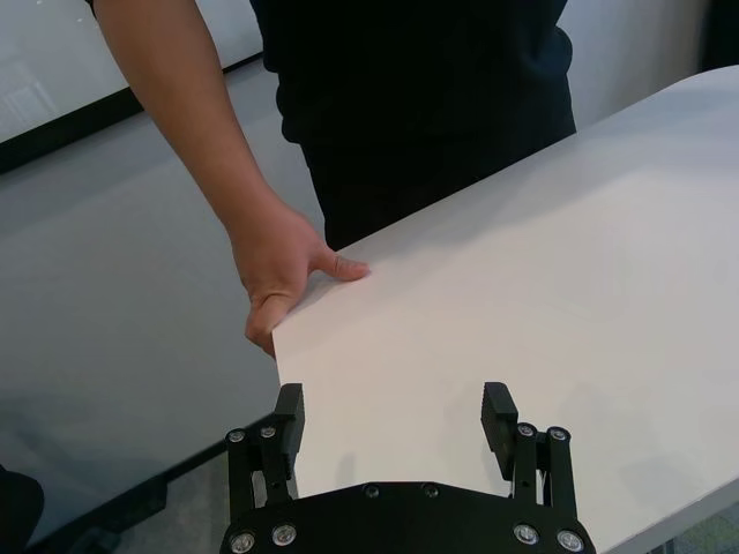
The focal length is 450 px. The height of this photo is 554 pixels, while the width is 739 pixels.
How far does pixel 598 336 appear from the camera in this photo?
0.252 metres

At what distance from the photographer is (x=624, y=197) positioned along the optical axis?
1.189ft

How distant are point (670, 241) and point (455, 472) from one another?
8.28 inches

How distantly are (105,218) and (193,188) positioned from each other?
21.8 centimetres

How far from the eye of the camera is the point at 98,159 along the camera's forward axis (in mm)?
1033

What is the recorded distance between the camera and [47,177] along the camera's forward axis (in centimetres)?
101.5

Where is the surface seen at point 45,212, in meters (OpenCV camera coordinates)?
(-0.739, -0.160, 1.042)

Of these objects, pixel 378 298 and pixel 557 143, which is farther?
pixel 557 143

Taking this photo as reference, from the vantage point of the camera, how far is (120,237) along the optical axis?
3.665 ft

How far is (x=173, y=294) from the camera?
1221 mm

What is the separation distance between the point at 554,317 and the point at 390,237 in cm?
23.7

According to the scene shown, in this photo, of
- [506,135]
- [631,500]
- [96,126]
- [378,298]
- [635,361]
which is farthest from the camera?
[96,126]

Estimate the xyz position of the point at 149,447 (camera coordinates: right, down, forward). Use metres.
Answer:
(-0.669, 0.516, 1.401)

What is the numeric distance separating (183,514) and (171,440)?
8.72 inches

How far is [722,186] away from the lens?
0.324 meters

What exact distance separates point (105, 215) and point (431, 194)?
897 mm

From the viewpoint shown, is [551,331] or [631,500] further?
[551,331]

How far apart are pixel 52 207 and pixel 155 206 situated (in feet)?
0.722

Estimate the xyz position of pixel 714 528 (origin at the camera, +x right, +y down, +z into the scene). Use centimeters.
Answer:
(65.5, 46.1, 84.3)

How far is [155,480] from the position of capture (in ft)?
4.684

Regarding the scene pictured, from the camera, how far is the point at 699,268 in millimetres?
265

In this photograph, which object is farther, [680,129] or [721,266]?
[680,129]

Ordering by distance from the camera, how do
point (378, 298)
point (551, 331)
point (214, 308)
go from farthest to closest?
point (214, 308) → point (378, 298) → point (551, 331)
